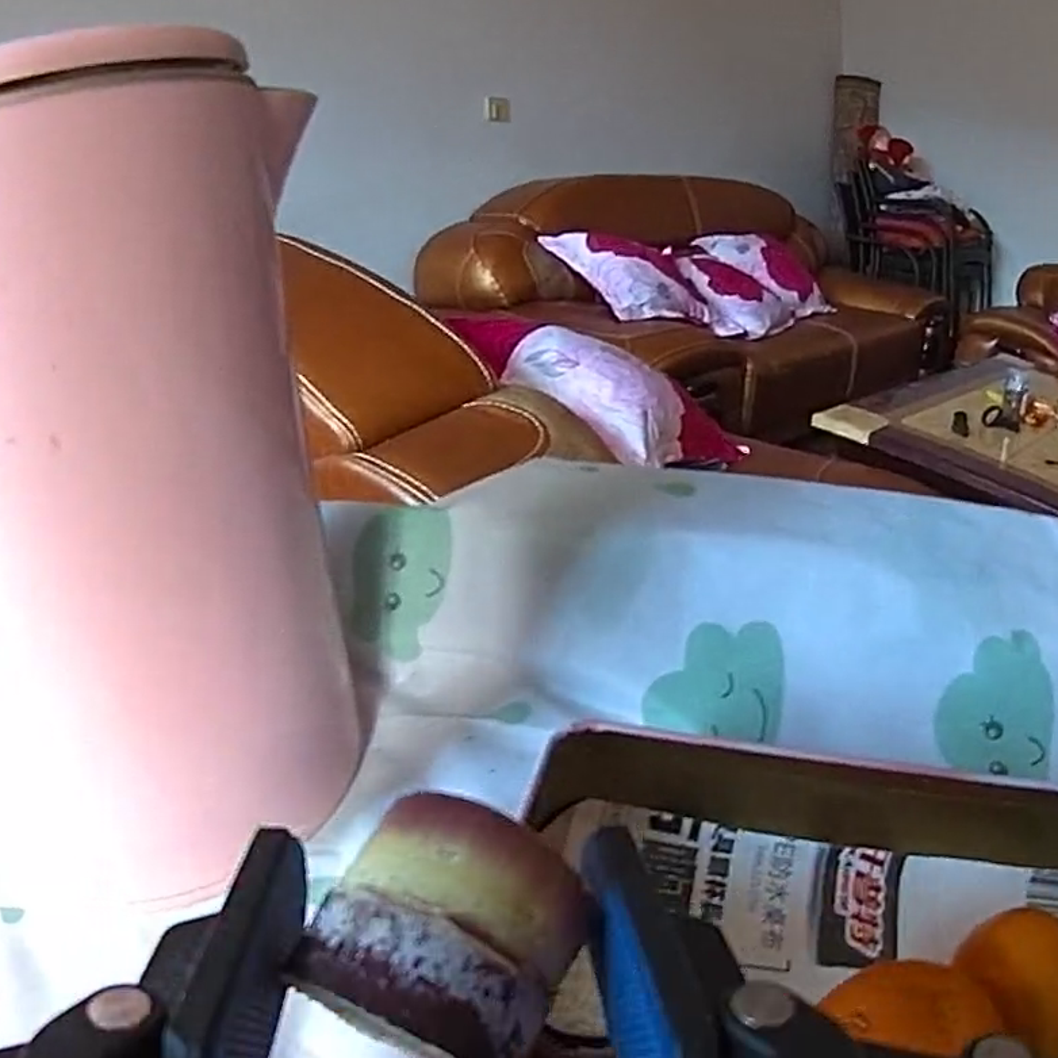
Q1. Compare the depth of the metal tin and the tall pink kettle; which is closer to the camera? Reply in plain English.
A1. the tall pink kettle

Q2. Planning a pinch grasp on the cut fruit chunk: how wide is it? Reply in plain English.
A2. I'd say 3 centimetres.

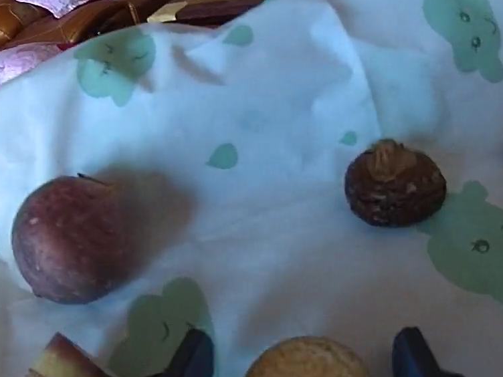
Q3. Planning a pinch grasp on the dark brown fruit seen at (394, 188): how wide is it? Reply in plain English.
A3. I'd say 4 centimetres.

